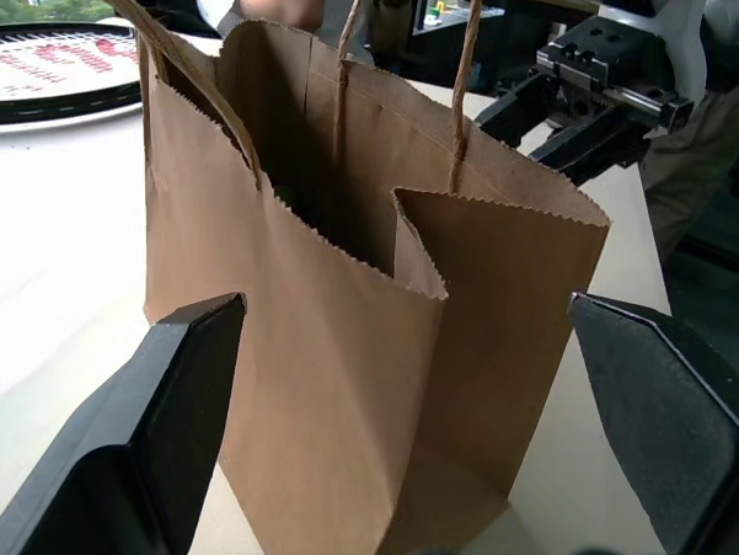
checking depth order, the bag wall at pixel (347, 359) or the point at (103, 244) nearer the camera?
the bag wall at pixel (347, 359)

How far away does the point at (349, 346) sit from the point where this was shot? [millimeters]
about 114 mm

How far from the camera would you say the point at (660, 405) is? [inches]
about 2.9 in

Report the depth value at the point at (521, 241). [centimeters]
about 11.9 cm

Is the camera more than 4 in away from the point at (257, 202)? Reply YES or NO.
YES

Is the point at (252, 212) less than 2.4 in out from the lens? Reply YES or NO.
NO

